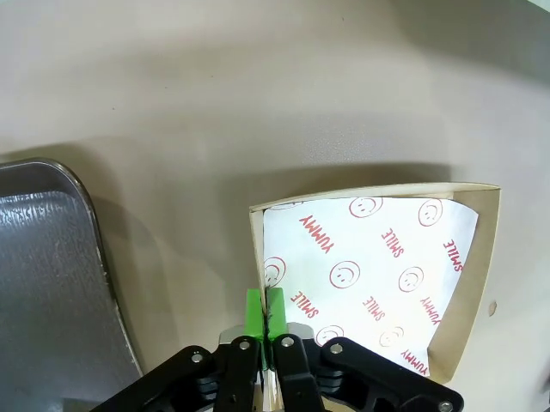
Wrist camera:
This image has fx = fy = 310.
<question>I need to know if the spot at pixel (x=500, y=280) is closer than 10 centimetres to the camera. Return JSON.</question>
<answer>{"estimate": false}</answer>
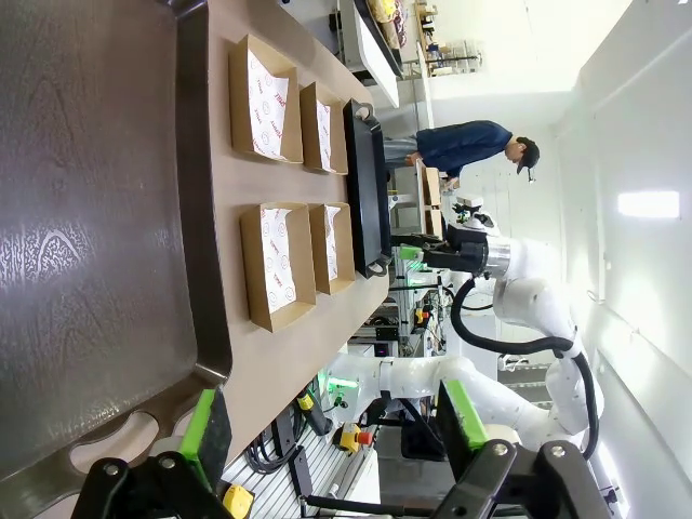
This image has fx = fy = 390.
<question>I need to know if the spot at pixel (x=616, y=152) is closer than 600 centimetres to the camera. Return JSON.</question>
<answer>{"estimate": true}</answer>
